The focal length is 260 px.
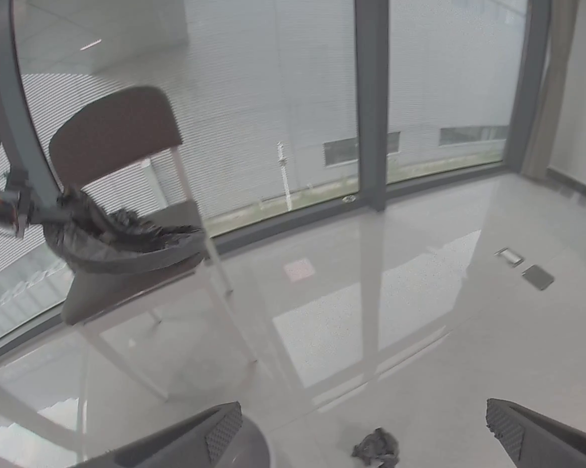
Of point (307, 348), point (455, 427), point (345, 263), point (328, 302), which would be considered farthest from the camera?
point (345, 263)

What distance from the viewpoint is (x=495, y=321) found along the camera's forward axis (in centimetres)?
69.0

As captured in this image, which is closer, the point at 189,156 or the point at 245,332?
the point at 245,332

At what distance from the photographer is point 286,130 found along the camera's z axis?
4.013 feet

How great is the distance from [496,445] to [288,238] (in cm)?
120.0

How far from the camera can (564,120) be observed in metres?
1.30

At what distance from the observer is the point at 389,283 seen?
954mm

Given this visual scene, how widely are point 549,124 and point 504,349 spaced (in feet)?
6.30

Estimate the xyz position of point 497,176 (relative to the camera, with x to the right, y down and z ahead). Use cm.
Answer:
(159.1, -53.3, 166.9)

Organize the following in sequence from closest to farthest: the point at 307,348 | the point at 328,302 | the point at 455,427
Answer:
the point at 455,427 → the point at 307,348 → the point at 328,302

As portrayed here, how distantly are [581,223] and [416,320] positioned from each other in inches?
58.57

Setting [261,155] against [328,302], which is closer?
[328,302]

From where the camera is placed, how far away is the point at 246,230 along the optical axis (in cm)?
134.0

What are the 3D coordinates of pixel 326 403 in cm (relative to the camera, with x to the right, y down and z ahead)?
(7.4, 46.9, 62.5)

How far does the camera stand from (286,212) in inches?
56.15

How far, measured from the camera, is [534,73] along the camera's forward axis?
1.28 meters

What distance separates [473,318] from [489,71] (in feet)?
5.57

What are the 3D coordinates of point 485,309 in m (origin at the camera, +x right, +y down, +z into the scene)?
(0.693, 0.262, 0.740)

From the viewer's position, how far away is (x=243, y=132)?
1.17 metres

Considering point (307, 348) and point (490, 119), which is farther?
point (490, 119)

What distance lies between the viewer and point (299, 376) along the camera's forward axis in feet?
2.35

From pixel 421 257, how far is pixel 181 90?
123.2cm

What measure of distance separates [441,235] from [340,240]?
1.692ft
